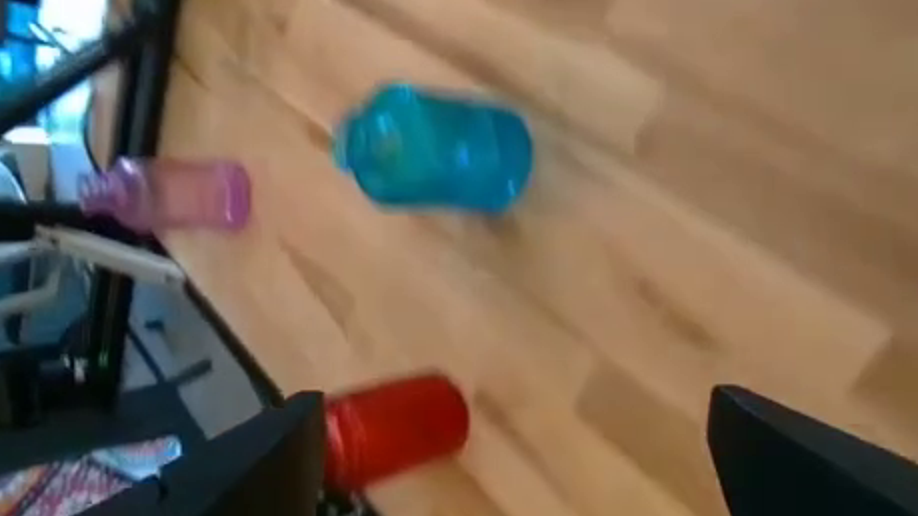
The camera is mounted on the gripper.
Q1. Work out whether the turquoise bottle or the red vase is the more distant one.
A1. The red vase.

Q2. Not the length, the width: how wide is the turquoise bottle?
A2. 5.9 cm.

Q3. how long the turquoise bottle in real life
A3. 10.9 cm.

